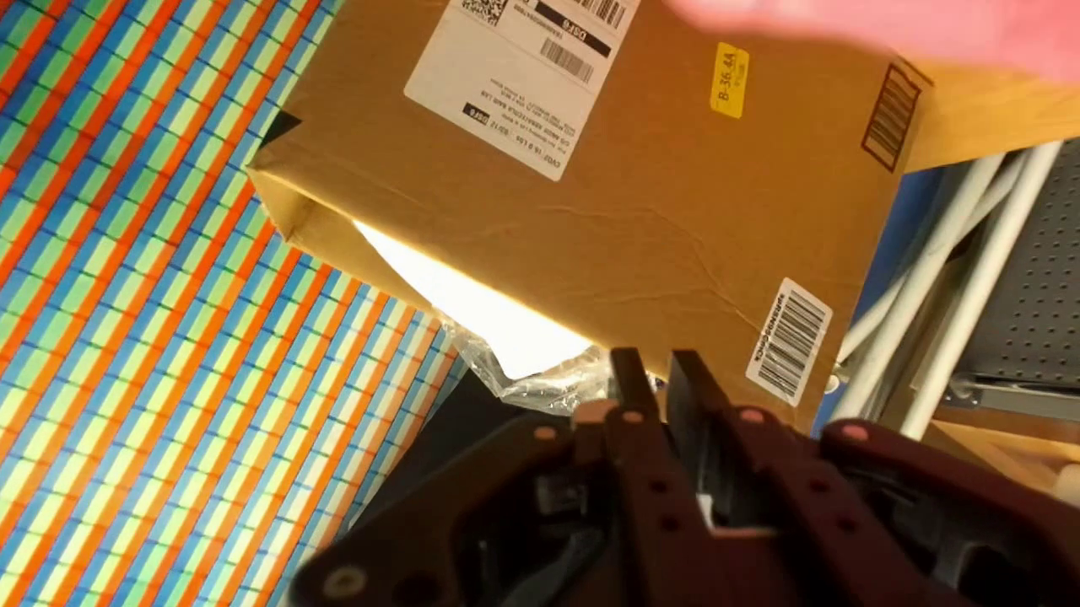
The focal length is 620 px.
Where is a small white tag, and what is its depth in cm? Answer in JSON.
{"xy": [800, 314], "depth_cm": 42.1}
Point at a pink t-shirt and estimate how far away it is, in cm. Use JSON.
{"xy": [991, 32], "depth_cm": 41.8}
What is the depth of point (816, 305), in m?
0.427
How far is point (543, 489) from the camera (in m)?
0.116
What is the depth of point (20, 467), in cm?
63.5
